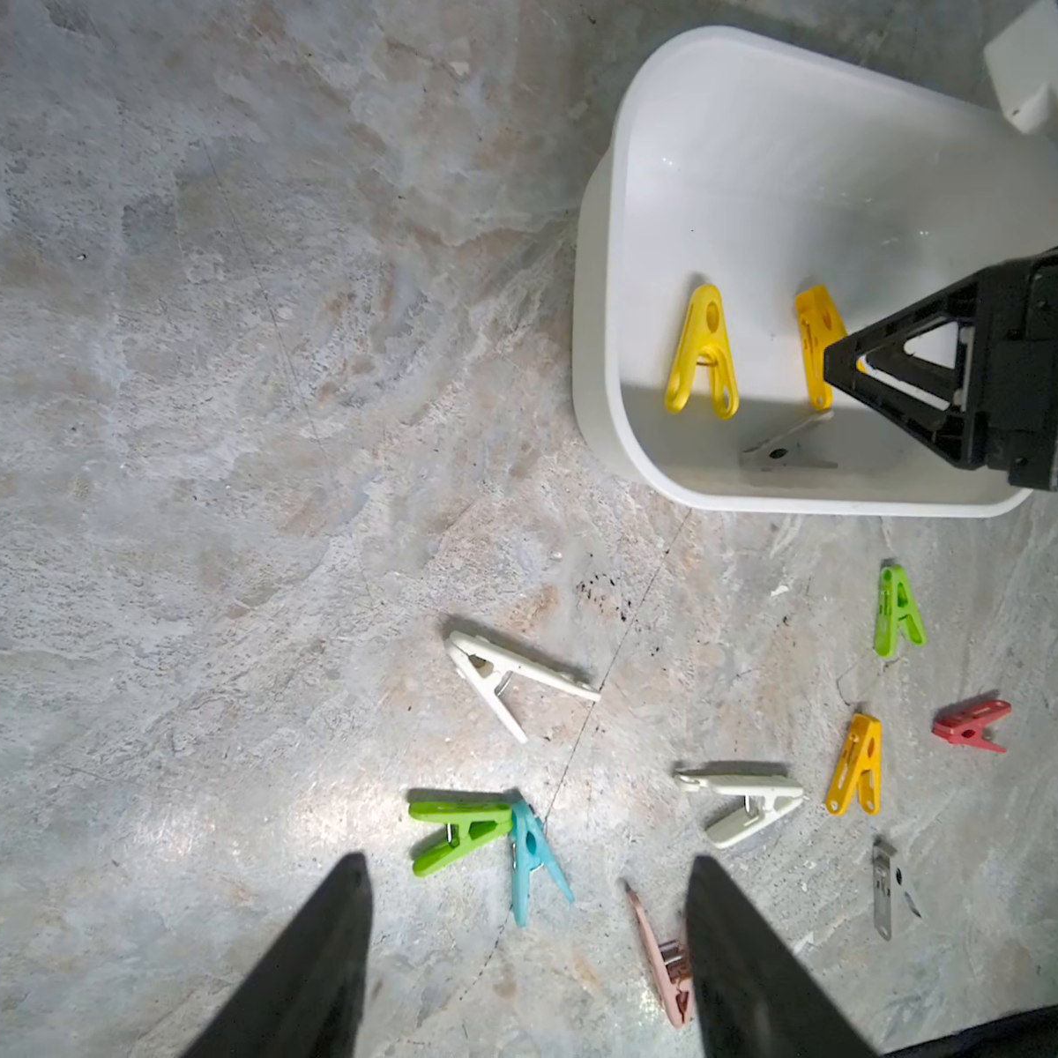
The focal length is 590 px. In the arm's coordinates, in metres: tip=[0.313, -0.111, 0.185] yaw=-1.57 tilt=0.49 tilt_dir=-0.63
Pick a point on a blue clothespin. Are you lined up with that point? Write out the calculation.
Blue clothespin: pixel (525, 824)
Where the gripper would land: (408, 631)
Error right in the image: about 0.052 m
Error up in the image: about -0.089 m
Image right, in the arm's axes = (cos(yaw), sin(yaw)) = (cos(-1.57), sin(-1.57)) = (0.001, -1.000)
Image up, in the arm's axes = (-sin(yaw), cos(yaw)) = (1.000, 0.001)
Move = error right * image right + error up * image up = 0.052 * (0.001, -1.000) + (-0.089) * (1.000, 0.001) = (-0.089, -0.052) m
Target = tip + move = (0.313, -0.111) + (-0.089, -0.052) = (0.224, -0.163) m
Distance to move = sqrt((-0.089)^2 + (-0.052)^2) = 0.103 m
Lined up (within 0.02 m)? 0.103 >= 0.02, so no
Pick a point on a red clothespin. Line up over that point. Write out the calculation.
Red clothespin: pixel (966, 725)
Where the gripper would land: (408, 631)
Error right in the image: about 0.334 m
Error up in the image: about -0.076 m
Image right, in the arm's axes = (cos(yaw), sin(yaw)) = (cos(-1.57), sin(-1.57)) = (0.001, -1.000)
Image up, in the arm's axes = (-sin(yaw), cos(yaw)) = (1.000, 0.001)
Move = error right * image right + error up * image up = 0.334 * (0.001, -1.000) + (-0.076) * (1.000, 0.001) = (-0.076, -0.334) m
Target = tip + move = (0.313, -0.111) + (-0.076, -0.334) = (0.237, -0.445) m
Distance to move = sqrt((-0.076)^2 + (-0.334)^2) = 0.343 m
Lined up before moving (within 0.02 m)? 0.343 >= 0.02, so no
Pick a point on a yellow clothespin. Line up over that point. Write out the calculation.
Yellow clothespin: pixel (702, 350)
Where the gripper would land: (408, 631)
Error right in the image: about 0.140 m
Error up in the image: about 0.121 m
Image right, in the arm's axes = (cos(yaw), sin(yaw)) = (cos(-1.57), sin(-1.57)) = (0.001, -1.000)
Image up, in the arm's axes = (-sin(yaw), cos(yaw)) = (1.000, 0.001)
Move = error right * image right + error up * image up = 0.140 * (0.001, -1.000) + 0.121 * (1.000, 0.001) = (0.121, -0.140) m
Target = tip + move = (0.313, -0.111) + (0.121, -0.140) = (0.434, -0.251) m
Distance to move = sqrt(0.121^2 + (-0.140)^2) = 0.185 m
Lined up before moving (within 0.02 m)? 0.185 >= 0.02, so no
